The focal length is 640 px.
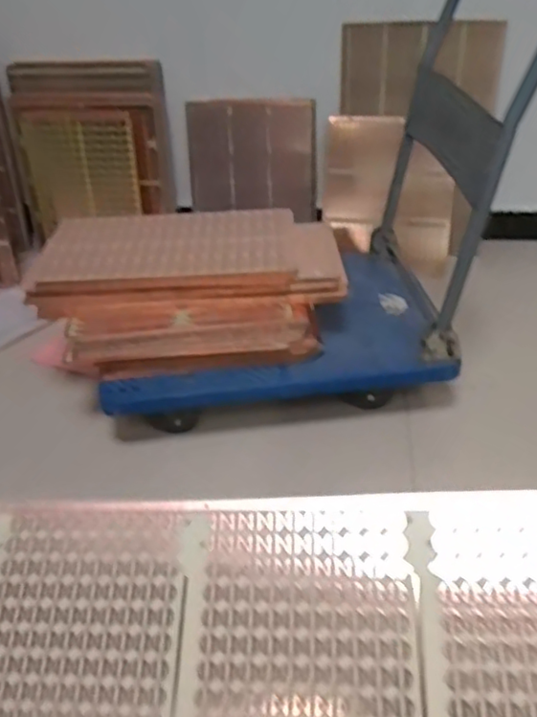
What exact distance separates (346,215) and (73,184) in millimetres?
756

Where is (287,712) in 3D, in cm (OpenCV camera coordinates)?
(0.9, 16.0, 28.7)

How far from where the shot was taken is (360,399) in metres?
1.250

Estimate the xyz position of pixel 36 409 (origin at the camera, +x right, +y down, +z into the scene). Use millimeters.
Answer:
(-488, 107, 1348)

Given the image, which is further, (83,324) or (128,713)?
(83,324)

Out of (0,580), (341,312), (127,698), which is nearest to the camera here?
(127,698)

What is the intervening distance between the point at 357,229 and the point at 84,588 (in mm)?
1583

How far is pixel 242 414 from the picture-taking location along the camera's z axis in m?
1.267

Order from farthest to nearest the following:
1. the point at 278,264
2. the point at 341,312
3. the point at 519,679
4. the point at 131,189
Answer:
the point at 131,189, the point at 341,312, the point at 278,264, the point at 519,679

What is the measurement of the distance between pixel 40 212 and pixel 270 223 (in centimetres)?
81.7

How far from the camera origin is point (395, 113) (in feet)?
5.565

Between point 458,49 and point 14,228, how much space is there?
125.9 centimetres

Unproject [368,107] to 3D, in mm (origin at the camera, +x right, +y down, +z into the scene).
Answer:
(265, -667, 1691)

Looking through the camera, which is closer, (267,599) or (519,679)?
(519,679)

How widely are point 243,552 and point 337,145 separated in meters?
1.577

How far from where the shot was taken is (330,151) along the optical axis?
1738 mm

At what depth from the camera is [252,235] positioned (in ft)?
4.018

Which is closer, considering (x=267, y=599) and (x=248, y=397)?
(x=267, y=599)

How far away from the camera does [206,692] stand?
0.973ft

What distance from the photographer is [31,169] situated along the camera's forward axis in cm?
172.6

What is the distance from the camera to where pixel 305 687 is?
0.952 feet

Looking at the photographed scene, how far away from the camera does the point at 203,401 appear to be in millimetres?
1198

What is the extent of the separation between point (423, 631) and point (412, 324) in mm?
1054
